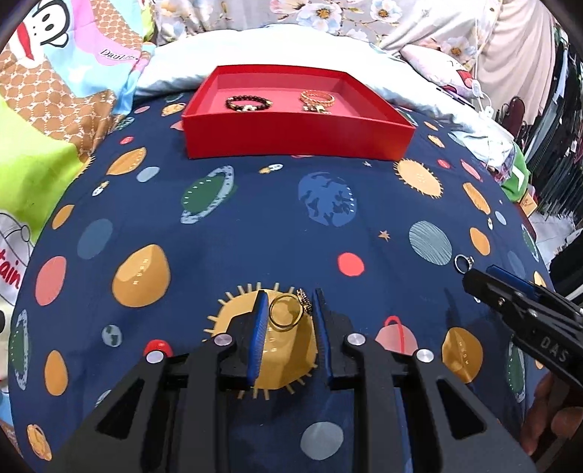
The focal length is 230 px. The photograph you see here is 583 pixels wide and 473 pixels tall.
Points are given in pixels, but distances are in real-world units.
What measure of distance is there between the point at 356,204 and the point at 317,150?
73mm

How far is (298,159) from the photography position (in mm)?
218

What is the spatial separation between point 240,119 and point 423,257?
19.6cm

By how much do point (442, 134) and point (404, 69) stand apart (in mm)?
703

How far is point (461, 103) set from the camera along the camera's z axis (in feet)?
2.027

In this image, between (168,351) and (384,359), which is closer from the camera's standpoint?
(384,359)

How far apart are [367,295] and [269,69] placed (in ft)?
1.281

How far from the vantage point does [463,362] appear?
0.115 metres

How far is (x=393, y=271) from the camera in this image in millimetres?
157

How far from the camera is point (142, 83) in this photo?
28.9cm

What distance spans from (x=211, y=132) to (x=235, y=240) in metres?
0.108

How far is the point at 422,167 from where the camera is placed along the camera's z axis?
0.825 feet

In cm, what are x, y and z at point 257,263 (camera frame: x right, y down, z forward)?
(-2.2, 1.8, 14.8)

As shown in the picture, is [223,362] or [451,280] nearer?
[223,362]

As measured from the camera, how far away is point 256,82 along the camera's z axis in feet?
1.121

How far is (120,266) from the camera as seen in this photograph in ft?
0.427

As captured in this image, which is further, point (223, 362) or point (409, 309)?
point (409, 309)

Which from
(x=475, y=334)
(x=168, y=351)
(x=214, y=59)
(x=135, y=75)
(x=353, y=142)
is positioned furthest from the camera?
(x=214, y=59)

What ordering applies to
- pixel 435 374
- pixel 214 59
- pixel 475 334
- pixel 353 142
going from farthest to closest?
pixel 214 59 → pixel 353 142 → pixel 475 334 → pixel 435 374

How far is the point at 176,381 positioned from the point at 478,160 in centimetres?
54.2

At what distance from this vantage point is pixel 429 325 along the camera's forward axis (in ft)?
0.437

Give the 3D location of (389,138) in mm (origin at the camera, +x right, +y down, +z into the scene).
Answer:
(106, -106, 216)

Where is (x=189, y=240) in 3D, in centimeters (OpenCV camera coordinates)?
(-7.2, 0.2, 15.1)
